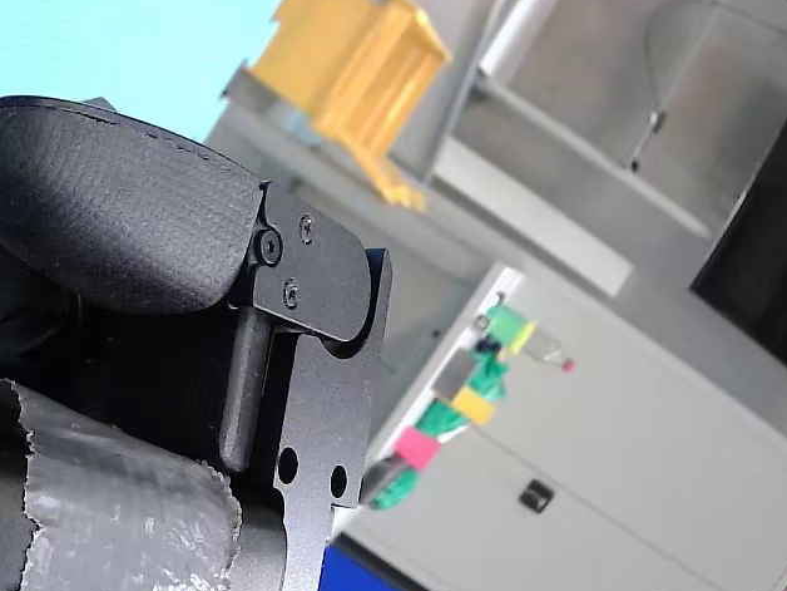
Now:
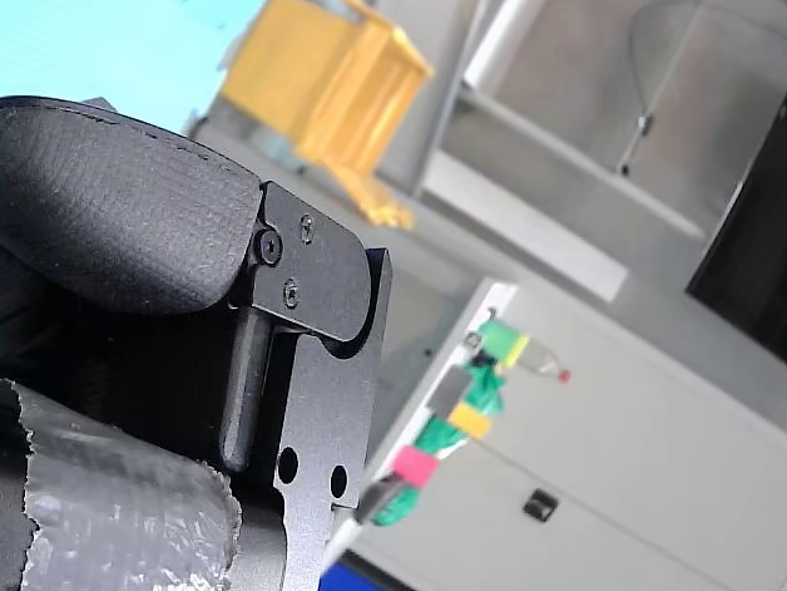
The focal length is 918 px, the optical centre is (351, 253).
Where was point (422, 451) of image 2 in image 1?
[424, 433]
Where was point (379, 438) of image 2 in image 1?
[382, 419]
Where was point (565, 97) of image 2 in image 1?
[578, 90]
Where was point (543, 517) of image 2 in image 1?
[538, 508]
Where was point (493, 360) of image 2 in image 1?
[497, 347]
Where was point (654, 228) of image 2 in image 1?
[661, 225]
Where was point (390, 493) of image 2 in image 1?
[390, 475]
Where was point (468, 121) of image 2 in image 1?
[481, 109]
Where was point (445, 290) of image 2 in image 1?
[455, 272]
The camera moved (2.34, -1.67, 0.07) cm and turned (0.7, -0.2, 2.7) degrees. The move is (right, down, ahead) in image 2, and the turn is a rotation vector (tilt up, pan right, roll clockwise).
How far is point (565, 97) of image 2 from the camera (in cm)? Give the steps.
Match in image 1: (578, 90)
Lens distortion: too large to triangulate
Estimated depth ≈ 211.3 cm
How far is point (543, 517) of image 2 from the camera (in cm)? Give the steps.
Match in image 1: (538, 508)
Lens distortion: too large to triangulate
Estimated depth ≈ 182.3 cm
